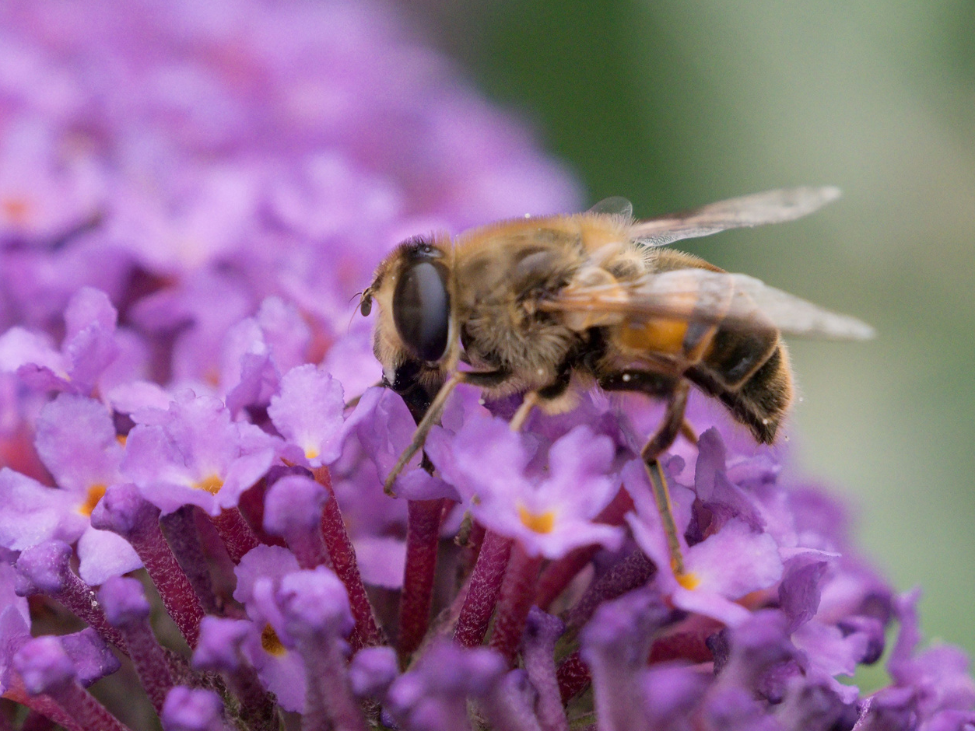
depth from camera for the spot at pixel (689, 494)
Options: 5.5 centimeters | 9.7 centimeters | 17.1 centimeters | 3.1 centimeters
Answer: 5.5 centimeters
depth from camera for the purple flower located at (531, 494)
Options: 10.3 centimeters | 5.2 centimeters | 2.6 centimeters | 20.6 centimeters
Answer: 5.2 centimeters
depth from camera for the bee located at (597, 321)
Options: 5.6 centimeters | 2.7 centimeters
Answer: 5.6 centimeters
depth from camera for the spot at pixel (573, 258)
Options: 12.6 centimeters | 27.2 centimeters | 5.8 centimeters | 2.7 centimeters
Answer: 5.8 centimeters
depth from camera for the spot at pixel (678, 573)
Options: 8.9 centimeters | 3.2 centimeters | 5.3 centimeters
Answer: 5.3 centimeters
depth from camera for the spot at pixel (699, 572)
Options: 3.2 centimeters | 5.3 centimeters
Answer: 5.3 centimeters
